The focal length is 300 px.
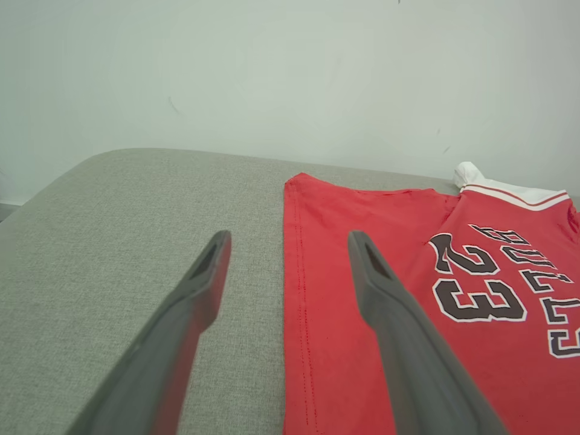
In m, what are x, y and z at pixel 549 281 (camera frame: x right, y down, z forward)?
(0.238, 0.059, 0.269)

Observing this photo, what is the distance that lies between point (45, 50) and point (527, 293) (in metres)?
0.801

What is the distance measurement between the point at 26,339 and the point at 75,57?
1.795ft

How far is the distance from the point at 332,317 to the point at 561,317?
0.196m

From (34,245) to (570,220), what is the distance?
603mm

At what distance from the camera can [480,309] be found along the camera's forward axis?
24.1 cm

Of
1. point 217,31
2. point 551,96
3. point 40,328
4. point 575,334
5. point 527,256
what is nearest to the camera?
point 40,328

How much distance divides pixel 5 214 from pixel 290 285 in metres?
0.819

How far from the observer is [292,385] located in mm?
183

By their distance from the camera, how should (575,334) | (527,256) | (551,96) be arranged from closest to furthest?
(575,334) → (527,256) → (551,96)

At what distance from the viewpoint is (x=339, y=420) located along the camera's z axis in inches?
6.59

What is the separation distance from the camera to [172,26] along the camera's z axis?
0.492m

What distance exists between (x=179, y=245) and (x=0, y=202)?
753 mm

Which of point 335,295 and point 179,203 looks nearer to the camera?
point 335,295

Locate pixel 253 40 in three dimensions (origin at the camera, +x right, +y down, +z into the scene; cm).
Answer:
(-6.5, -31.1, 50.3)

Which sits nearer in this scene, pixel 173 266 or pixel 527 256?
pixel 173 266

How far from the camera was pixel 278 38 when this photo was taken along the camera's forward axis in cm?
50.2

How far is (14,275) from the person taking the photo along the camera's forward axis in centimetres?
23.0

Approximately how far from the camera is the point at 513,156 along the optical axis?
62.4 cm

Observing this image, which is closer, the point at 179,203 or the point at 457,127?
the point at 179,203

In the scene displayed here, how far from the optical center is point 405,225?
0.311 m

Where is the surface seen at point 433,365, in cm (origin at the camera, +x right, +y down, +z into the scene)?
(2.9, 3.0, 6.0)

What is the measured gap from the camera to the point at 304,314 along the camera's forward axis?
0.721 feet
